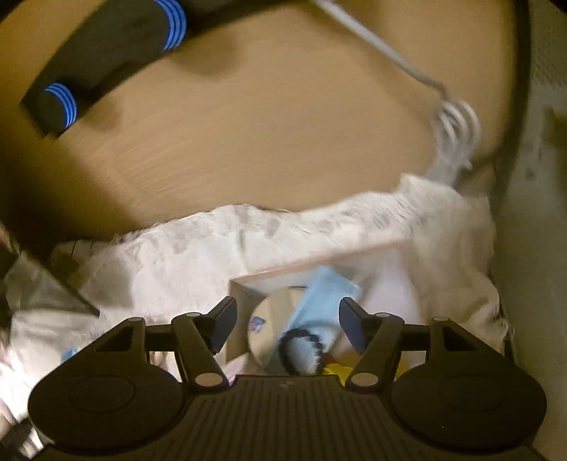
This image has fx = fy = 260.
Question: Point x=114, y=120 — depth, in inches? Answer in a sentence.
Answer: Point x=114, y=120 sits 8.7 inches from the camera.

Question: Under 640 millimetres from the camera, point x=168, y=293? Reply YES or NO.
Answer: YES

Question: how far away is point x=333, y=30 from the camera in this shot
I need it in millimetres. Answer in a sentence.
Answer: From the lens, point x=333, y=30 is about 160 millimetres away.

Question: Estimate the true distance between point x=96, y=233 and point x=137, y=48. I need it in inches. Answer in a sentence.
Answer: From point x=96, y=233 to point x=137, y=48 it is 13.0 inches.

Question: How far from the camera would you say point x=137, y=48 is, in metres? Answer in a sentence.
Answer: Looking through the camera, point x=137, y=48 is about 0.152 metres away.

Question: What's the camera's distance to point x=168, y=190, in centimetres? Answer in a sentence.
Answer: The range from the camera to point x=168, y=190 is 30.9 centimetres.

